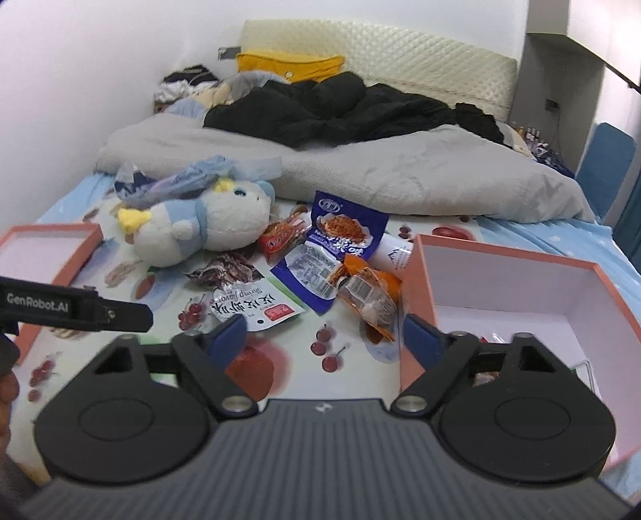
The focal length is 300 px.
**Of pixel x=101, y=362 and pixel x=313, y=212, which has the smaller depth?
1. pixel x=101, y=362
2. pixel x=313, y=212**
1. pixel x=101, y=362

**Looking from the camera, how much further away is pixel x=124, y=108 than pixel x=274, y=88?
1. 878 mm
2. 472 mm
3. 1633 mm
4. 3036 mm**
2. 472 mm

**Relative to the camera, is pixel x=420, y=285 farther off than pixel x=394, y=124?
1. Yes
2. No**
2. No

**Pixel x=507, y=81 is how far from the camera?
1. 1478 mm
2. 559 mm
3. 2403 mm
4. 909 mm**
1. 1478 mm

